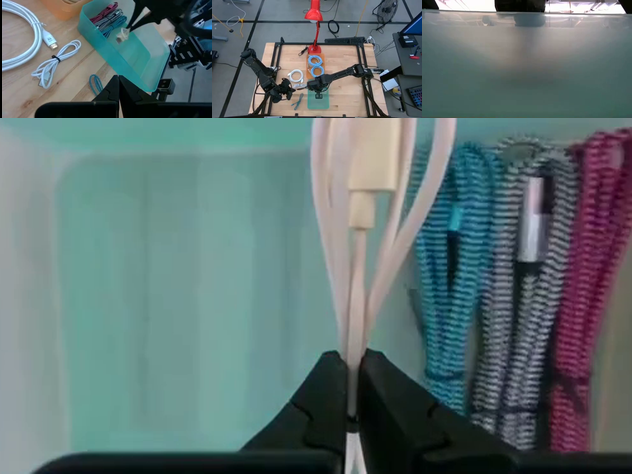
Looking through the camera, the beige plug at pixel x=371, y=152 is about 9.8 cm away.
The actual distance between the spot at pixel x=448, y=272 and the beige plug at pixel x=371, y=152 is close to 8.6 cm.
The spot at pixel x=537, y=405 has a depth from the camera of 16.8 cm.
